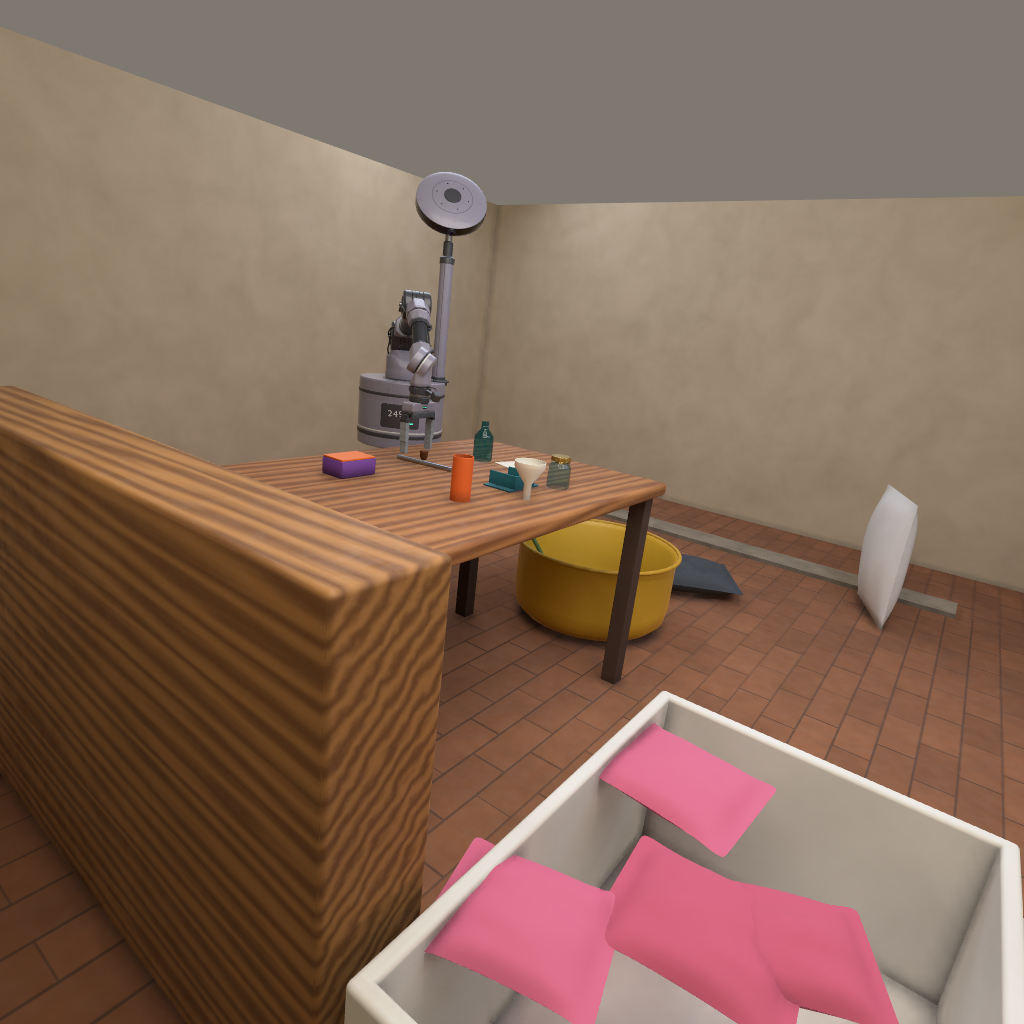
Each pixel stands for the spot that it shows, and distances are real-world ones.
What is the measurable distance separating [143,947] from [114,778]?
1.123 feet

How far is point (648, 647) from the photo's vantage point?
2.73 meters

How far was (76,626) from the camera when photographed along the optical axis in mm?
1137

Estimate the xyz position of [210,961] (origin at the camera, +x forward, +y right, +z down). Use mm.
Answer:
(1018, -480, 716)

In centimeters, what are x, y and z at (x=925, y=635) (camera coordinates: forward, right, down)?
(318.8, 206.4, 61.6)

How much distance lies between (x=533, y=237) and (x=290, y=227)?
7.388 ft

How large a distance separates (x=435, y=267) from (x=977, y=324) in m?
3.95

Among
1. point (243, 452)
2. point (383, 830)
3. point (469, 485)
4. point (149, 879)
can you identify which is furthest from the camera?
point (243, 452)

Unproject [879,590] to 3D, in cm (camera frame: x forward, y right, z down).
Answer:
(318.1, 183.0, 39.1)

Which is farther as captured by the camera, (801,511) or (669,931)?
(801,511)

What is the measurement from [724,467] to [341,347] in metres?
3.12

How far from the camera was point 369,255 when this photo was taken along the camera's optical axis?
4887mm

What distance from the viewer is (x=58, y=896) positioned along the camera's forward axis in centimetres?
133.5

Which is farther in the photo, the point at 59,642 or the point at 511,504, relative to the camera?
the point at 511,504

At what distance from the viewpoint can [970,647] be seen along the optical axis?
3.11 meters

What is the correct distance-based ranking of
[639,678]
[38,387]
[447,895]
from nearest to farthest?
[447,895] → [639,678] → [38,387]

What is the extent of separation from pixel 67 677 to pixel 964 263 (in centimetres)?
489.9

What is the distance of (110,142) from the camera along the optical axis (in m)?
3.39

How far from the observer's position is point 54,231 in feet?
10.80

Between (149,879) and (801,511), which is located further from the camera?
(801,511)

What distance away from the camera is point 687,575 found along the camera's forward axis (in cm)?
332.0

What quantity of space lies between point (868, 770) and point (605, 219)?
15.051ft

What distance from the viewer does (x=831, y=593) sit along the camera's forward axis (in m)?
3.62
